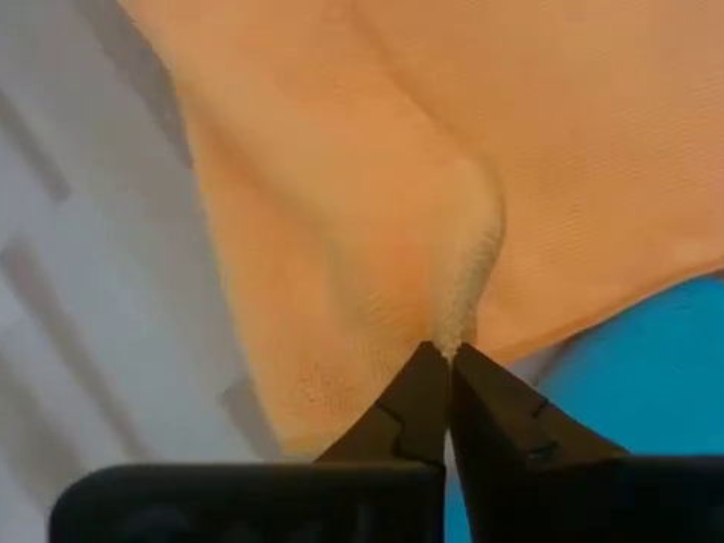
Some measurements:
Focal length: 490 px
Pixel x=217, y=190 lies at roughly 168 mm from the camera.
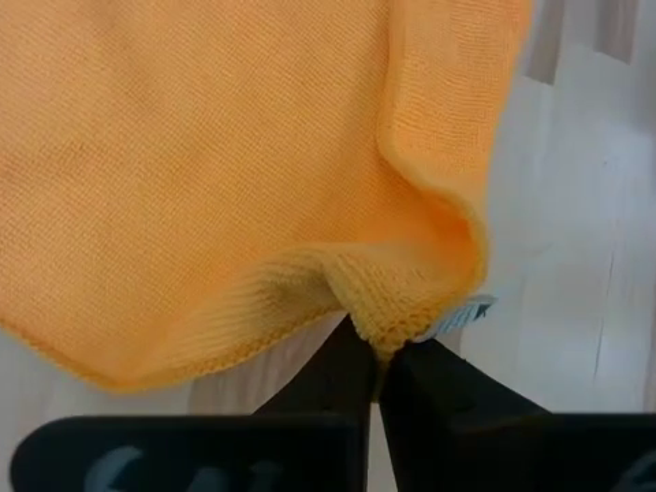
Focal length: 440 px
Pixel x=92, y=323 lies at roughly 148 mm from the camera.
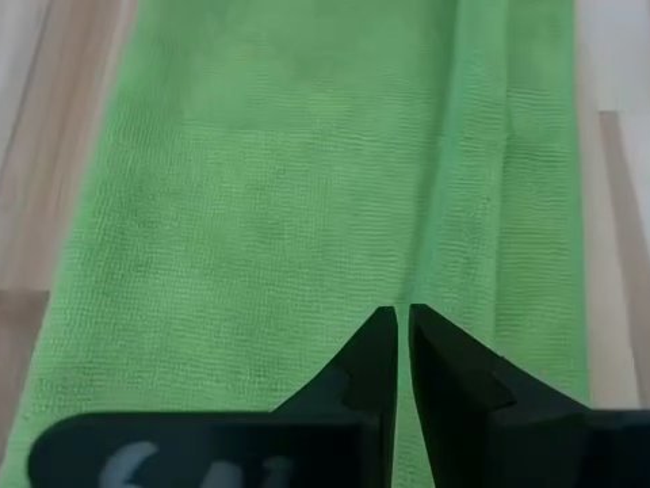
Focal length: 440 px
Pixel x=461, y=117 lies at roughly 183 mm from the camera.
